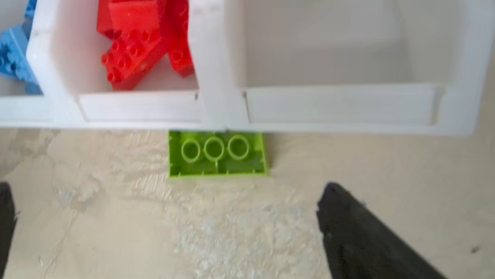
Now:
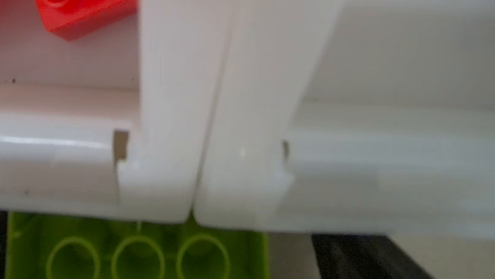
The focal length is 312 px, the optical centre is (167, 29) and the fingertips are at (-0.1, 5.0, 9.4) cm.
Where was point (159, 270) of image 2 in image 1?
[221, 150]
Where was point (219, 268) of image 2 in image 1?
[244, 148]
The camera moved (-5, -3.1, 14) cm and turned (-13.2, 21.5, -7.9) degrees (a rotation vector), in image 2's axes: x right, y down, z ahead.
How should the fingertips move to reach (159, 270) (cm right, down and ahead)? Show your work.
Match in image 1: (221, 150)
Lens distortion: small
Without the rotation = (221, 150) rotated by (13.2, -21.5, 7.9) degrees = (91, 71)
Parallax in y = 71 - 270 = -199 px
Pixels from centre = 71 - 29 = 42 px
Depth = (focal length * move down - pixels from centre * move ahead) / parallax = (312 * (-3.1) - 42 * 14) / (-199) = (-967.2 - 588) / (-199) = -1555.2 / (-199) = 7.8 cm
Right of the camera ~ -0.2 cm
Down from the camera ~ 5.7 cm
From the fingertips = (right, down, depth) - fingertips = (-0.2, 5.7, 7.8) - (-0.1, 5.0, 9.4) = (-0.1, 0.7, -1.6) cm
Between the fingers? yes
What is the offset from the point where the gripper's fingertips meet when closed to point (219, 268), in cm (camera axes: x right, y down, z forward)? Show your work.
Match in image 1: (244, 148)
Lens distortion: small
Without the rotation = (244, 148) rotated by (13.2, -21.5, 7.9) degrees = (113, 70)
Parallax in y = 70 - 268 = -198 px
Pixels from centre = 70 - 29 = 41 px
Depth = (focal length * move down - pixels from centre * move ahead) / parallax = (312 * (-3.1) - 41 * 14) / (-198) = (-967.2 - 574) / (-198) = -1541.2 / (-198) = 7.8 cm
Right of the camera ~ 1.3 cm
Down from the camera ~ 5.6 cm
From the fingertips = (right, down, depth) - fingertips = (1.3, 5.6, 7.8) - (-0.1, 5.0, 9.4) = (1.4, 0.6, -1.6) cm
Between the fingers? yes
